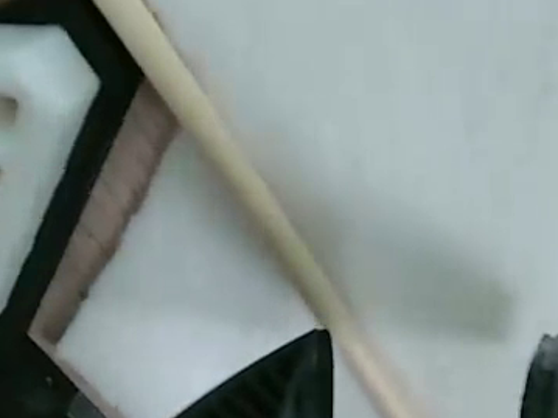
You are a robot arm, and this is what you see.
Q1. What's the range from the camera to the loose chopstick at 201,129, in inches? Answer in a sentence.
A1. The camera is separated from the loose chopstick at 201,129 by 4.9 in.

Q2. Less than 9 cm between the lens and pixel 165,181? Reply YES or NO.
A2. NO.

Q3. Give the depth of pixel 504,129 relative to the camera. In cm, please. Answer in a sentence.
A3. Measured from the camera, pixel 504,129 is 11.7 cm away.

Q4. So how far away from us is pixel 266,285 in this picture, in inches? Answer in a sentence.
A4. Pixel 266,285 lies at roughly 5.4 in from the camera.

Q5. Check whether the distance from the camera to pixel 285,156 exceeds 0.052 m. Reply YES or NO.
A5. YES.

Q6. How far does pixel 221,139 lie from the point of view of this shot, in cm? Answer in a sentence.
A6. Looking through the camera, pixel 221,139 is about 12.6 cm away.

